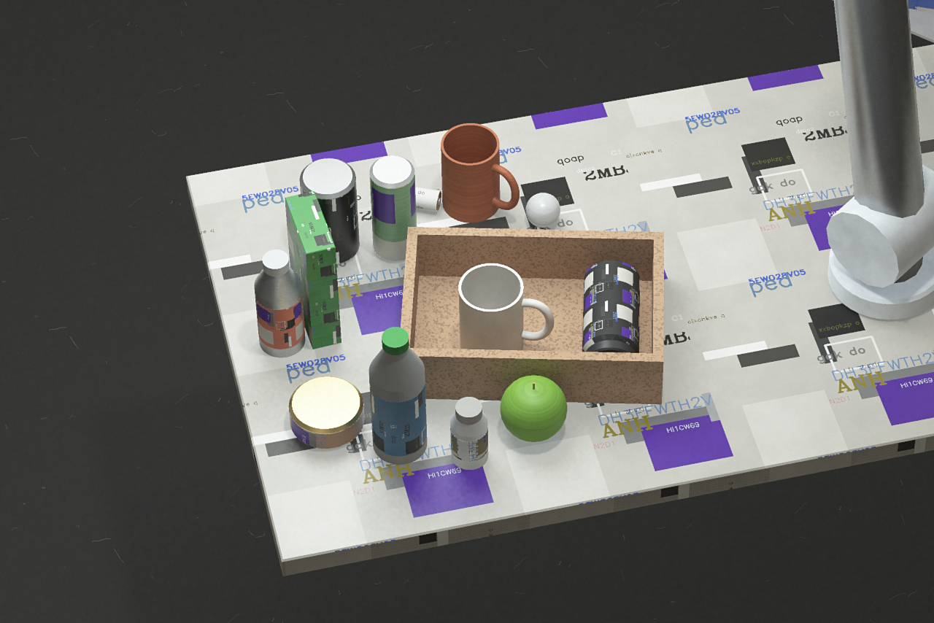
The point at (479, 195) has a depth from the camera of 4.02 meters.
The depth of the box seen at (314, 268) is 3.83 meters.
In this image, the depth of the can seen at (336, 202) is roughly 3.93 meters.
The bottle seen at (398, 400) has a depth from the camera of 3.73 meters.
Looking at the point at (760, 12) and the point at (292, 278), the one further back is the point at (760, 12).
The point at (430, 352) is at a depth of 3.82 meters.
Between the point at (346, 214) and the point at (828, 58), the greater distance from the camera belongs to the point at (828, 58).
